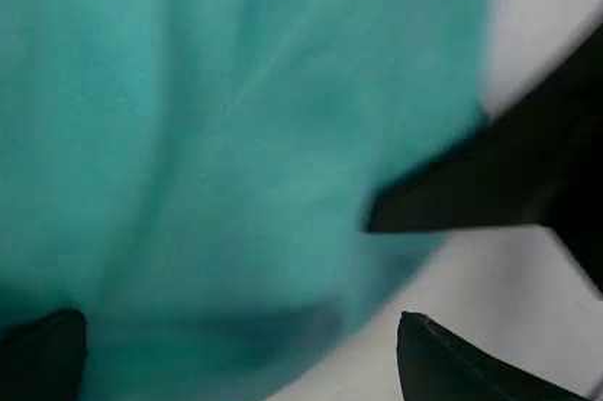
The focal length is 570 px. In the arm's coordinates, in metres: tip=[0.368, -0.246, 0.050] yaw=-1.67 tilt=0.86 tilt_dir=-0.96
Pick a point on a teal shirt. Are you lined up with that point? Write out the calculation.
Teal shirt: pixel (136, 110)
Going straight down, the gripper lands at: (177, 292)
Offset right in the image ≈ -0.013 m
Offset up in the image ≈ 0.054 m
Image right, in the arm's axes = (cos(yaw), sin(yaw)) = (cos(-1.67), sin(-1.67)) = (-0.099, -0.995)
Image up, in the arm's axes = (-sin(yaw), cos(yaw)) = (0.995, -0.099)
Move = offset right × image right + offset up × image up = -0.013 × (-0.099, -0.995) + 0.054 × (0.995, -0.099) = (0.055, 0.008) m
Target = tip + move = (0.368, -0.246) + (0.055, 0.008) = (0.423, -0.238) m
Length of the move = √(0.055² + 0.008²) = 0.056 m
Lined up (within 0.02 m)? 0.056 ≥ 0.02, so no
